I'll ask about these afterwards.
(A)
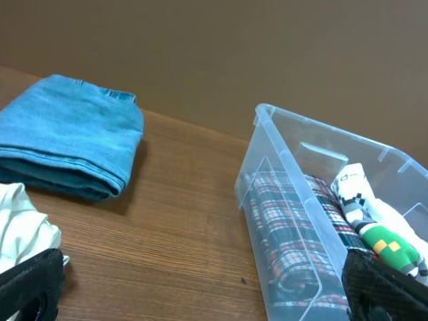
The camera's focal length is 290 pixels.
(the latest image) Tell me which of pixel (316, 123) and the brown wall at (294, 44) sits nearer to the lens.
Pixel (316, 123).
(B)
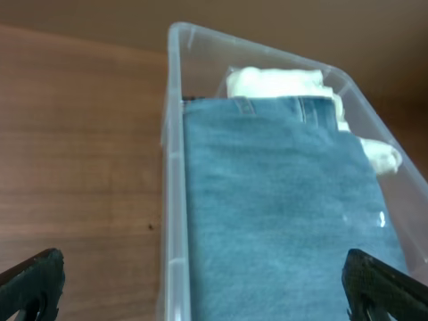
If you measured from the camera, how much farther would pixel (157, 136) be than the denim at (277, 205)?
191 millimeters.
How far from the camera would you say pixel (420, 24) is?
652 millimeters.
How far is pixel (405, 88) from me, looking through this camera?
819 millimeters.
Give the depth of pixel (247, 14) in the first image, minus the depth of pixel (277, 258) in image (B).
308 millimeters.
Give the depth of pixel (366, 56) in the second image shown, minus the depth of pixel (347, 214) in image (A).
322 millimeters.
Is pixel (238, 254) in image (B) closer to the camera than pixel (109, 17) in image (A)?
Yes.
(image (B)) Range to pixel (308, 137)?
250 millimeters.
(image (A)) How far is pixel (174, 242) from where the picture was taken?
325 millimeters.
